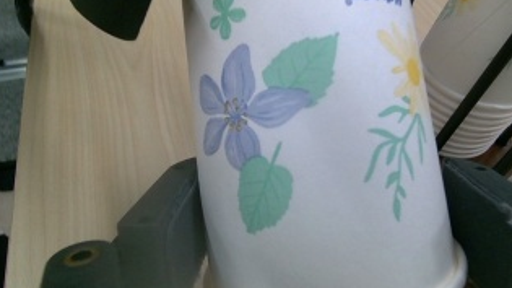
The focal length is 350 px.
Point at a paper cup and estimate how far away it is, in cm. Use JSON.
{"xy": [337, 262], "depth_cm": 6.8}
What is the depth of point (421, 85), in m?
0.079
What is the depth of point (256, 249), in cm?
7.2
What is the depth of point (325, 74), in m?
0.068
